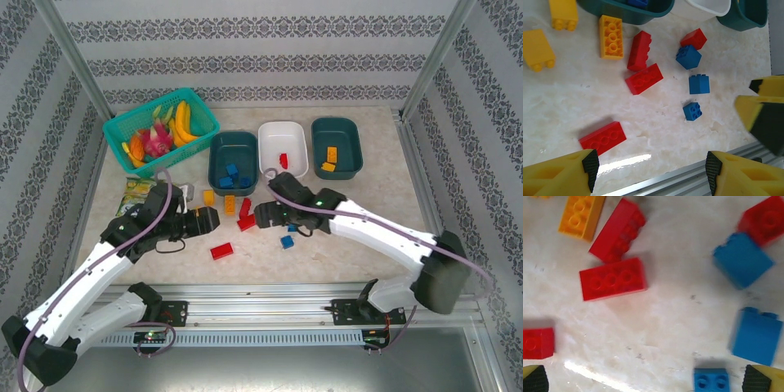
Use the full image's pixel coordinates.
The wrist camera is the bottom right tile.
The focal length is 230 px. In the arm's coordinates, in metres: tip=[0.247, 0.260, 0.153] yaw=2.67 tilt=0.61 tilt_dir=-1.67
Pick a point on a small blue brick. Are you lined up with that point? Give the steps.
Small blue brick: at (710, 387)
Spot straight below the gripper: (680, 339)
Offset right in the picture ~ 0.027 m
Offset up in the picture ~ -0.040 m
Picture right, in the arm's axes = (cos(yaw), sin(yaw)) = (cos(2.67), sin(2.67)) = (-0.891, 0.454)
Picture up, in the arm's axes = (-sin(yaw), cos(yaw)) = (-0.454, -0.891)
Move = offset right * picture right + offset up * picture up = 0.027 * (-0.891, 0.454) + (-0.040) * (-0.454, -0.891) = (-0.006, 0.048) m
Goal = tip + move = (0.247, 0.260) + (-0.006, 0.048) = (0.241, 0.308) m
Distance to move = sqrt((-0.006)**2 + 0.048**2) = 0.048 m
Lined up (within 0.02 m)? 0.048 >= 0.02, so no
